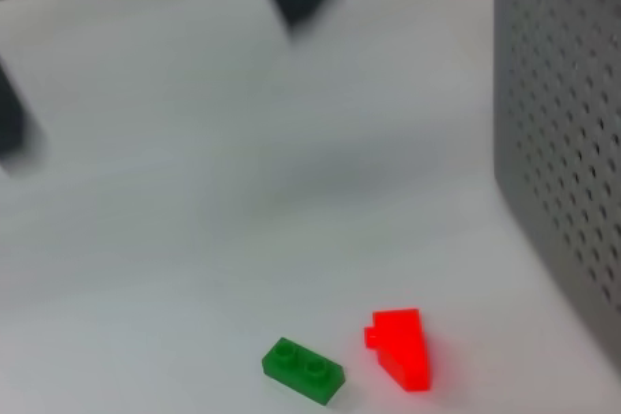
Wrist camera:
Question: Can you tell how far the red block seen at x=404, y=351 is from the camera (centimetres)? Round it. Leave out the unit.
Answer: 33

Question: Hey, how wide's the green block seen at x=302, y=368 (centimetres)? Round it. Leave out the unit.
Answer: 2

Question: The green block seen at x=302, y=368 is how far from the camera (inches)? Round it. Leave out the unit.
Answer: 13

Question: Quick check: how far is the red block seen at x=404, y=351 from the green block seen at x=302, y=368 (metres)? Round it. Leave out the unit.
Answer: 0.04

